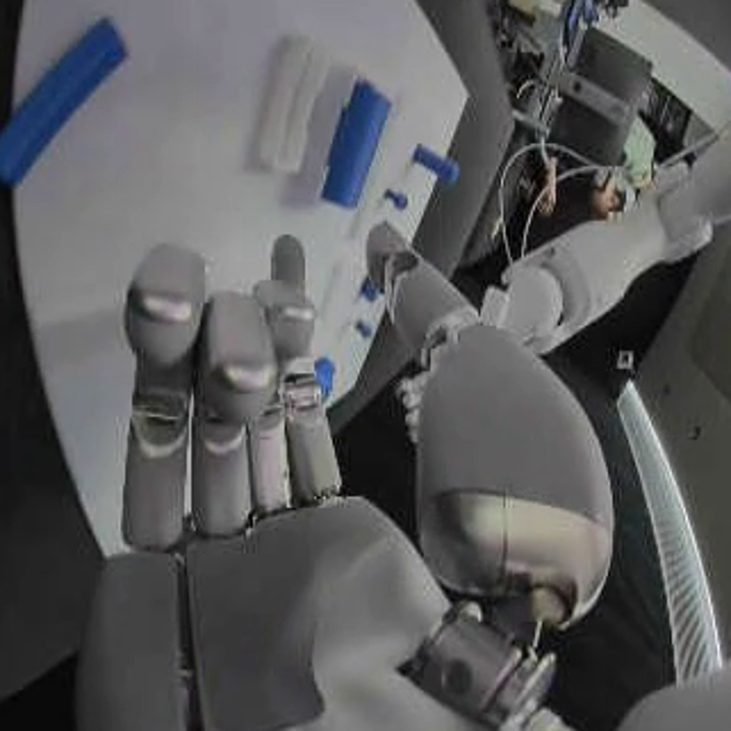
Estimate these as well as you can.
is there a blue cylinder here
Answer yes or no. Yes
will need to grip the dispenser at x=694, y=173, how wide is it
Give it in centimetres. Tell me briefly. No dispenser in view, so I can't say.
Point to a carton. This image doesn't seem to have a carton in it.
